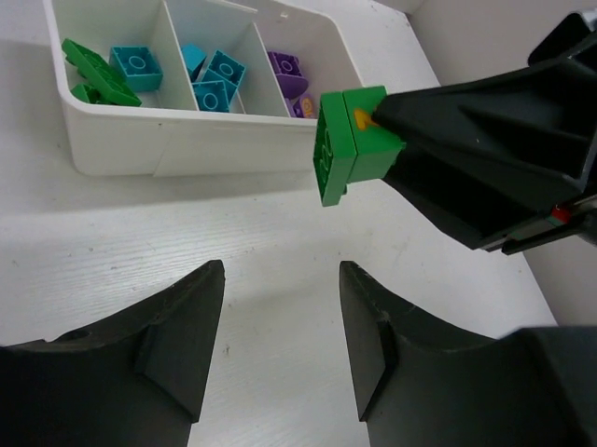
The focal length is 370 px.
### To help someone find the green lego located at (355,151), should I tell them to look left of the teal-blue lego located at (135,62) in the image?
no

### Would it be wrong to deny that the green lego located at (355,151) is to the right of the teal-blue lego located at (135,62), from the camera's perspective?
yes

### If a photographer sorted just the teal-blue lego located at (135,62) and the green lego located at (355,151) into near and far layers, would the green lego located at (355,151) go in the background or the foreground?
the foreground

### If they were matching objects, which would take up fewer pixels in this wrist-camera shot, the teal-blue lego located at (135,62) or the green lego located at (355,151)?
the teal-blue lego

### If I flick the white tray located at (162,137) sideways toward whichever left-or-right border of the image is closest, does it go left or right?
left

